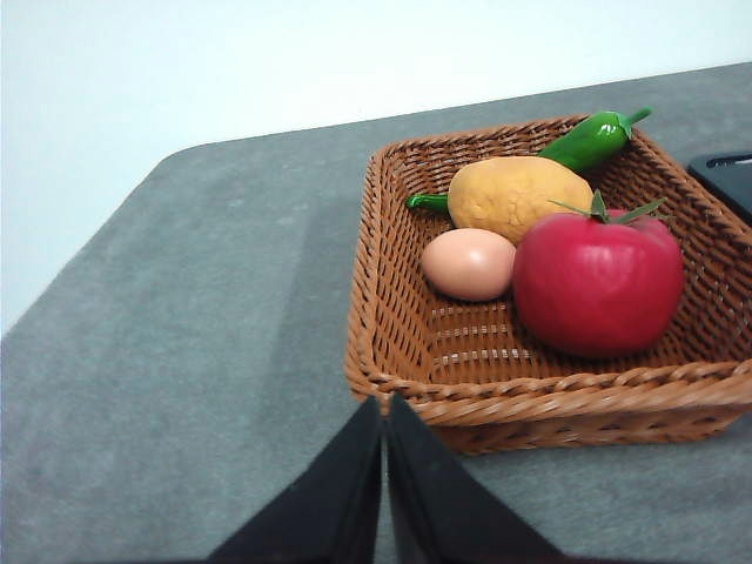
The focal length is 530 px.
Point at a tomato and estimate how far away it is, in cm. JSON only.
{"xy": [596, 284], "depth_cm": 23.0}
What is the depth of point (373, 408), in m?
0.113
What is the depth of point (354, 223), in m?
0.459
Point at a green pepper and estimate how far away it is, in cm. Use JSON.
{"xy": [599, 135], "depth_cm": 36.5}
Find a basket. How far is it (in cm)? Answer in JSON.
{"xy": [491, 390], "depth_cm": 19.5}
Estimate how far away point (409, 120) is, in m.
0.684
